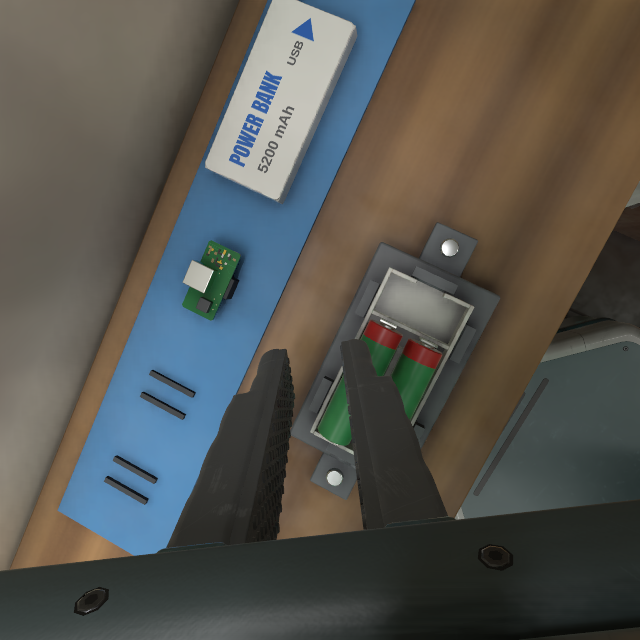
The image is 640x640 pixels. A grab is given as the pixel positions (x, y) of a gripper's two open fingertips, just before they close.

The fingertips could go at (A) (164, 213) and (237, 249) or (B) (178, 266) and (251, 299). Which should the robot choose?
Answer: B

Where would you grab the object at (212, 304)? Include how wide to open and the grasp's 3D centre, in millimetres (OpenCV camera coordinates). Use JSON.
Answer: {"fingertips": [[178, 263], [252, 298]], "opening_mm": 48, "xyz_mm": [-60, -22, 266]}

